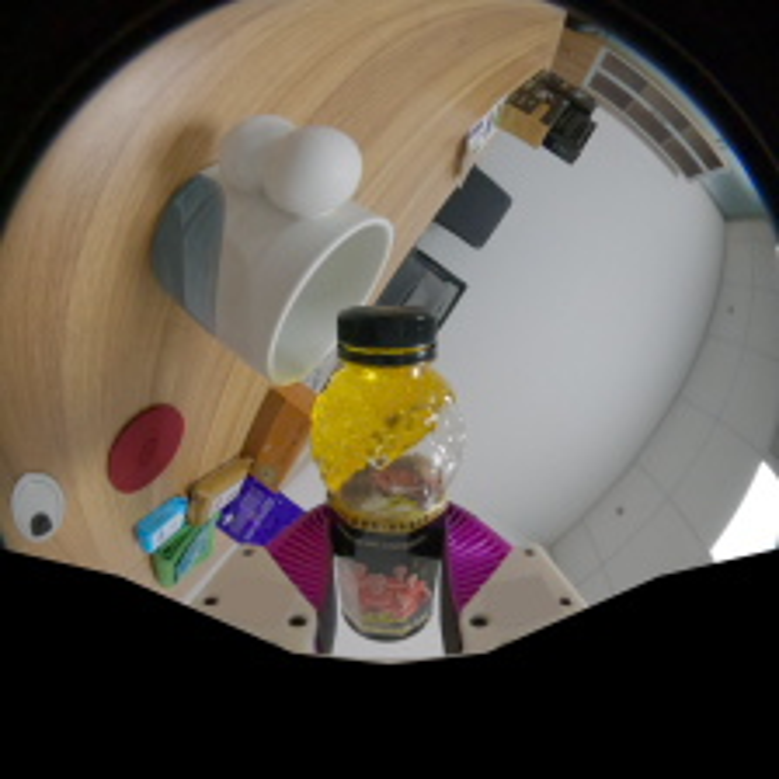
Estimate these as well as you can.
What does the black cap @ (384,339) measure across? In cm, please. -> 1.8 cm
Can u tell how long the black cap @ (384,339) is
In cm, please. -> 3.2 cm
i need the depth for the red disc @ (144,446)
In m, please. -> 0.170 m
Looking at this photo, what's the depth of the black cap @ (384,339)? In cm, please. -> 9.4 cm
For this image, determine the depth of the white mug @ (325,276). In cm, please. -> 16.4 cm
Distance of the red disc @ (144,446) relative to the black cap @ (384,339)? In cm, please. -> 21.0 cm
